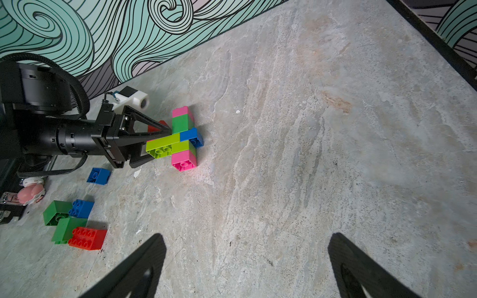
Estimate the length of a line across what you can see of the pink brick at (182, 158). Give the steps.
True span: about 3.8 cm
Endpoints: (181, 151), (186, 170)
Span in pixels = sqrt((186 - 181)^2 + (170 - 151)^2) = 20 px
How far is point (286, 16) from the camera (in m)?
0.40
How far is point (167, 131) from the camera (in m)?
0.32
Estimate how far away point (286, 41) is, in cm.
36.5
